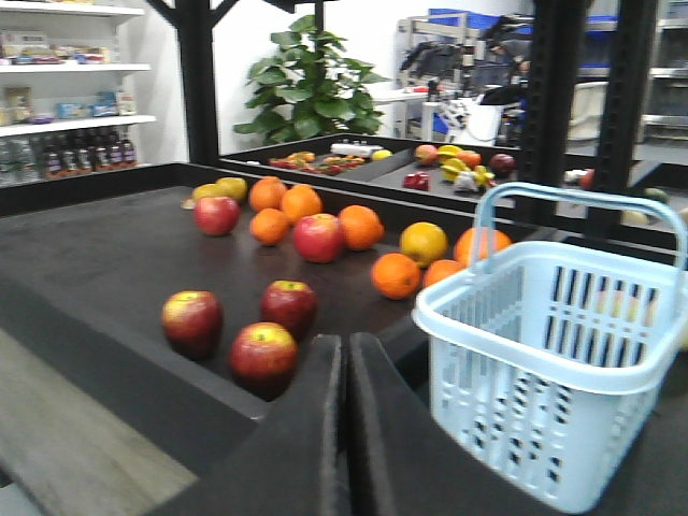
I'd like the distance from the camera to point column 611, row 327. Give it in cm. That's 61.6 centimetres.
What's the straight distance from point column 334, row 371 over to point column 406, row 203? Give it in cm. Approximately 109.0 centimetres.
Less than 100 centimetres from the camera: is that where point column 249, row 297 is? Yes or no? yes
